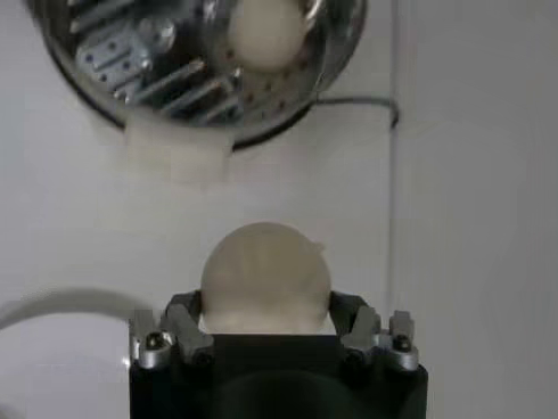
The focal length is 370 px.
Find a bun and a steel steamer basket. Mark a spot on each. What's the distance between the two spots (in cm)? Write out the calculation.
Bun: at (264, 278), depth ≈ 22.2 cm
Steel steamer basket: at (202, 51), depth ≈ 36.8 cm
Offset in the image plane ≈ 20.5 cm
Depth offset = 36.8 − 22.2 = 14.6 cm
Total distance = √(offset in the image plane² + depth offset²) = √(20.5² + 14.6²) = 25.2 cm
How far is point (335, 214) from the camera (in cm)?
53.4
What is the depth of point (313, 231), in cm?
52.4
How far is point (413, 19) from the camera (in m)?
0.58
